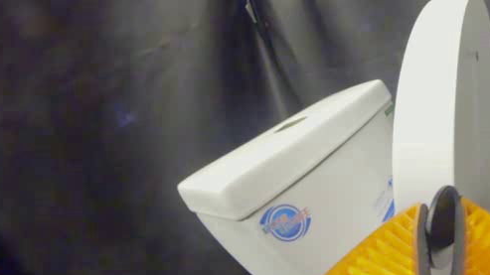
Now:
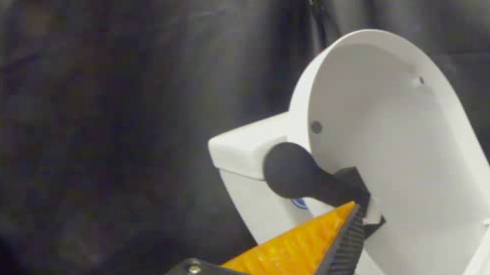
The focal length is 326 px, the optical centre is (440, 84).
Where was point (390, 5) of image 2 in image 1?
[335, 9]
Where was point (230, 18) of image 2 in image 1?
[176, 48]
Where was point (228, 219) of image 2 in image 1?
[221, 258]
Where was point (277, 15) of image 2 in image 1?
[222, 37]
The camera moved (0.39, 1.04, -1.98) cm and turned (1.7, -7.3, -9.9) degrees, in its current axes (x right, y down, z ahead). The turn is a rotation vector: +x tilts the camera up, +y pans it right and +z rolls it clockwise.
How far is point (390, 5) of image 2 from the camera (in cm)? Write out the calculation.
Match in image 1: (335, 9)
Lens distortion: too large to triangulate
Estimated depth ≈ 84.9 cm
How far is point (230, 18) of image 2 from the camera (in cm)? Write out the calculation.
Match in image 1: (176, 48)
Lens distortion: too large to triangulate
Estimated depth ≈ 58.4 cm
